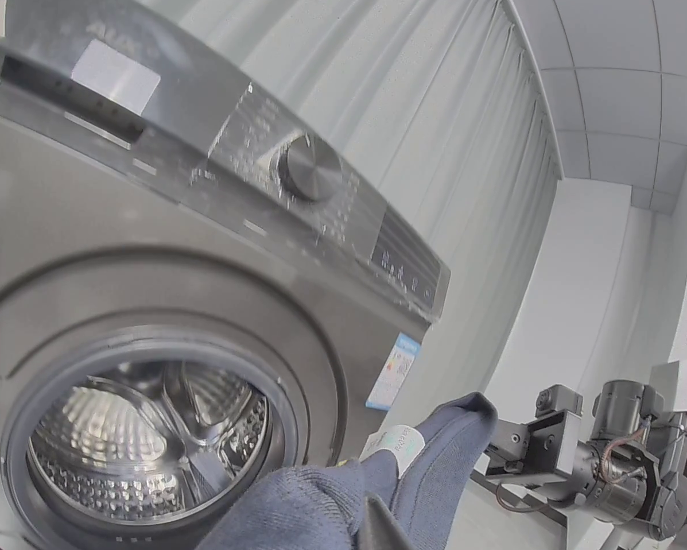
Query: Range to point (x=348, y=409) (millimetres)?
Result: Roughly 361 millimetres
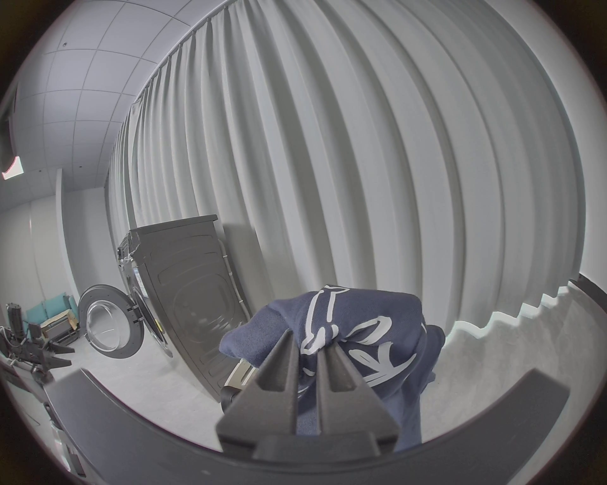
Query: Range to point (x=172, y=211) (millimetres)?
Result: Roughly 1035 millimetres
